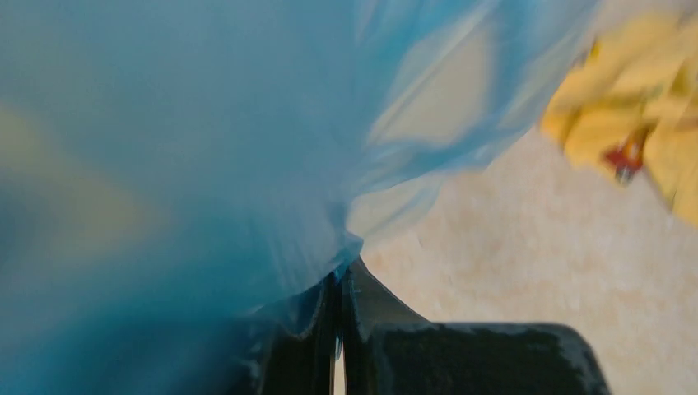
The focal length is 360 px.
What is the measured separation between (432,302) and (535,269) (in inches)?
5.10

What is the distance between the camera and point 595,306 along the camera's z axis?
401 millimetres

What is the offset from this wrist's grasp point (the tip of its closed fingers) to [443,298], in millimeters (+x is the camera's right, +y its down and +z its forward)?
(118, 99, 283)

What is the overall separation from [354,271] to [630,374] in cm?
43.0

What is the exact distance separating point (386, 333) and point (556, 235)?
47.4 cm

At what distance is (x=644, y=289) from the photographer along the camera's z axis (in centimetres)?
39.8

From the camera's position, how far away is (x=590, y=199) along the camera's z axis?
0.441 m

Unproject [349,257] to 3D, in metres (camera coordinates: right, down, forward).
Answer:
(0.000, 0.020, 0.124)

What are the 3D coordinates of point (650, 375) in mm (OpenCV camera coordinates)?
(317, 185, 370)

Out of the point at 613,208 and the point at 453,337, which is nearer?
the point at 453,337

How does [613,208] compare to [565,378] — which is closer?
[565,378]

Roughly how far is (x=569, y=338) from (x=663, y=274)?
504 mm

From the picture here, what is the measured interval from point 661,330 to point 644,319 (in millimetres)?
17

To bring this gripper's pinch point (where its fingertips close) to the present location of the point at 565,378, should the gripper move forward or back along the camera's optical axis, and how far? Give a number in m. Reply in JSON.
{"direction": "back", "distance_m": 0.119}

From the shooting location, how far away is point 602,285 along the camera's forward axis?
0.407m

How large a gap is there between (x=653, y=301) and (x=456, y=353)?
499mm

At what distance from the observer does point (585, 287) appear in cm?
40.9

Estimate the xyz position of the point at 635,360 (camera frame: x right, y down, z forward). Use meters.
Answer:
(0.306, 0.172, 0.376)

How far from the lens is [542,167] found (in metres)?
0.461

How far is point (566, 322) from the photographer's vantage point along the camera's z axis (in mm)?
400

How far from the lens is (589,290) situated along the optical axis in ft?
1.337

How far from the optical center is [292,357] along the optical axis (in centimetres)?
4.6

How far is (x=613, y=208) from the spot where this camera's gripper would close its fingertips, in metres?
0.435

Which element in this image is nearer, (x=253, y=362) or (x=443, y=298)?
(x=253, y=362)
